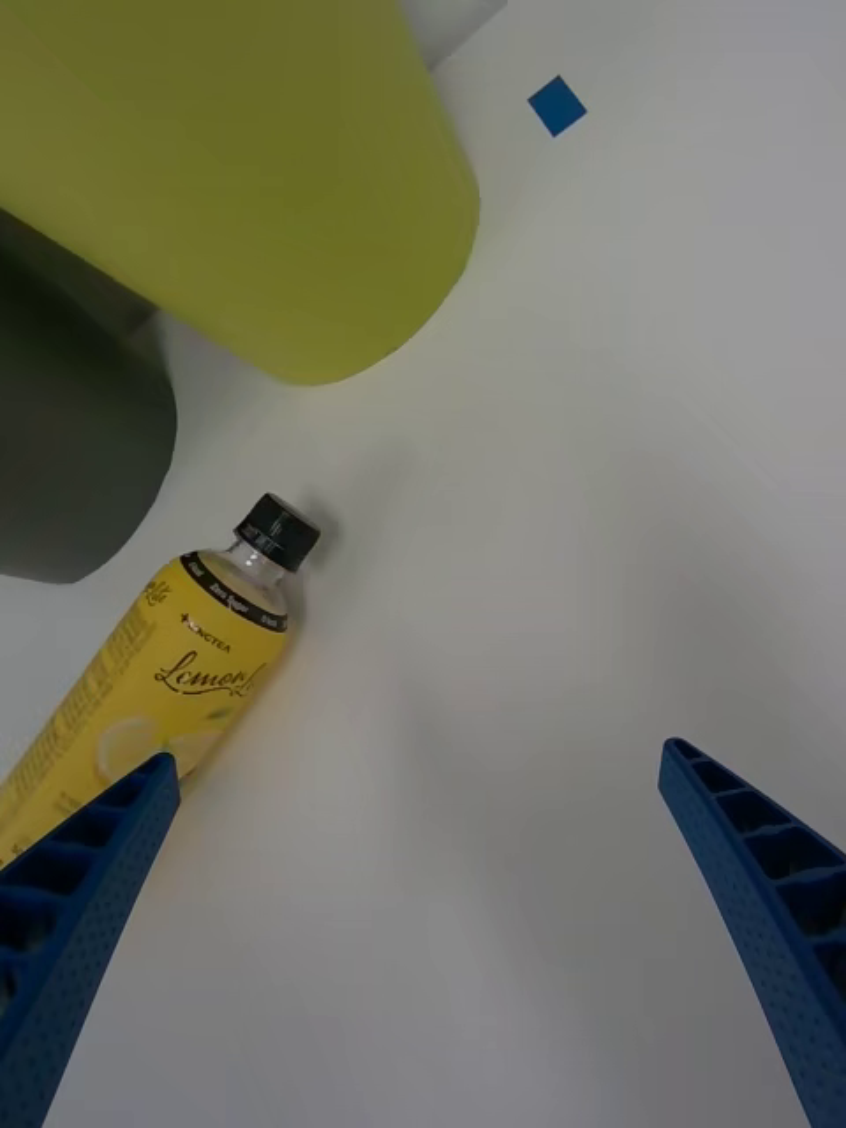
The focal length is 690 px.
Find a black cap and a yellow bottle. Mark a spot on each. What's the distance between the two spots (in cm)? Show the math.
Black cap: pixel (268, 526), depth ≈ 28.8 cm
Yellow bottle: pixel (198, 644), depth ≈ 27.1 cm
Offset in the image plane ≈ 5.3 cm
Depth offset = 28.8 − 27.1 = 1.7 cm
Distance = √(offset in the image plane² + depth offset²) = √(5.3² + 1.7²) = 5.6 cm
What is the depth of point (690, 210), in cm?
28.6
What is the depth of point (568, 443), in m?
0.279
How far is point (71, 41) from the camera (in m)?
0.192
